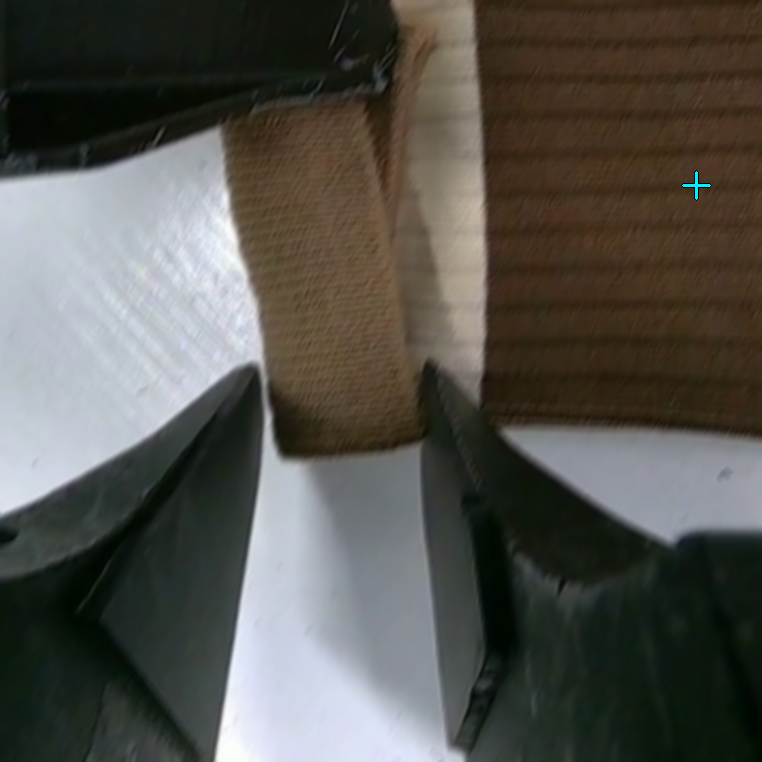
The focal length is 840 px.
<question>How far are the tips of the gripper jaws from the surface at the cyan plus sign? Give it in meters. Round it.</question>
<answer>0.07 metres</answer>
